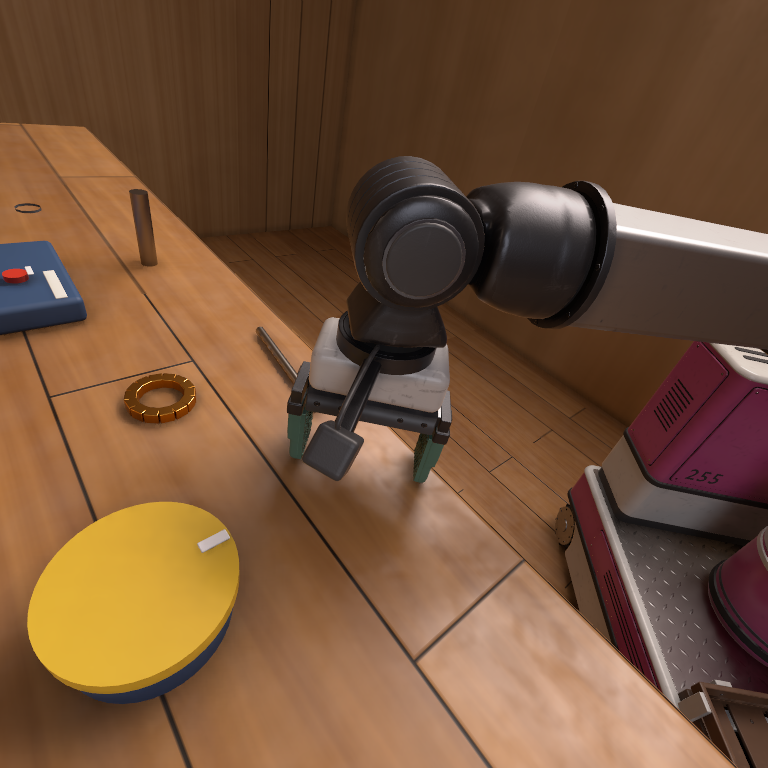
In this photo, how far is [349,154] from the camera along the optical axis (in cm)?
252.6

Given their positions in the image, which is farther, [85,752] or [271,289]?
[271,289]

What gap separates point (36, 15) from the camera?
5.021 feet

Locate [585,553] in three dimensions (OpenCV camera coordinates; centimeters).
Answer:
(49.6, 41.7, 107.3)

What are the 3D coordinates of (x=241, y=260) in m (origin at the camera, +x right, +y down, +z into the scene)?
(-0.732, -0.635, 2.240)

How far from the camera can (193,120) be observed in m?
2.017

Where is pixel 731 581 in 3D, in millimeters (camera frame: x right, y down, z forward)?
(678, 385, 850)

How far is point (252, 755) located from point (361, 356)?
0.217 metres

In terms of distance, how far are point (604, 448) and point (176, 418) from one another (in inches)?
63.43

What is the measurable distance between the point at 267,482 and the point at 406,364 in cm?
15.3

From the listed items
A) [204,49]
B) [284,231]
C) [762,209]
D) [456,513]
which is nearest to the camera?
[456,513]

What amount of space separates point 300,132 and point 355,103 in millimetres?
339

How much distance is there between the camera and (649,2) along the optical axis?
4.335 ft

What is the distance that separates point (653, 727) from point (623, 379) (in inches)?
65.31

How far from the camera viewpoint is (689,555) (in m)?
0.989

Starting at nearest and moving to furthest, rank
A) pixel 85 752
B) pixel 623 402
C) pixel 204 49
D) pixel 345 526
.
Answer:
pixel 85 752
pixel 345 526
pixel 623 402
pixel 204 49

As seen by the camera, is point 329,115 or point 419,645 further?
point 329,115

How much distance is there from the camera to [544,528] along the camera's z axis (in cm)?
128.3

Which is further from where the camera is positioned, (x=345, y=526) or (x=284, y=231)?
(x=284, y=231)

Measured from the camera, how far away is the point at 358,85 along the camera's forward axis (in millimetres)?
2318

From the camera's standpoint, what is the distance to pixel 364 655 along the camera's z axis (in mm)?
261

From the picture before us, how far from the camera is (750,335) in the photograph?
307 millimetres

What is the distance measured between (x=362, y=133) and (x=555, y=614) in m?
2.610
